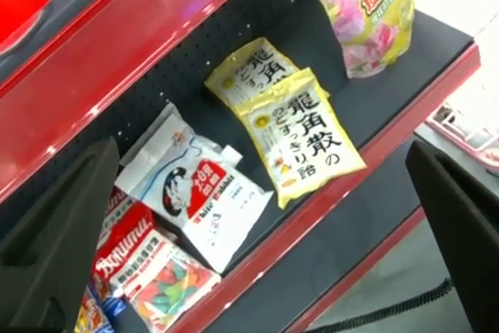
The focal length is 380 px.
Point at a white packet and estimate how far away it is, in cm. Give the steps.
Position in the image: (177, 175)
Edges: (141, 148), (247, 234)
Size in the image = sqrt((247 - 141)**2 + (234 - 148)**2) = 136 px
True size ~ 21.0 cm
Distance from the camera = focal length * true size / size in the image = 380 * 21.0 / 136 = 58.7 cm
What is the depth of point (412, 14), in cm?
54.5
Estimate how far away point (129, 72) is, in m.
0.197
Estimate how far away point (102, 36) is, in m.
0.185
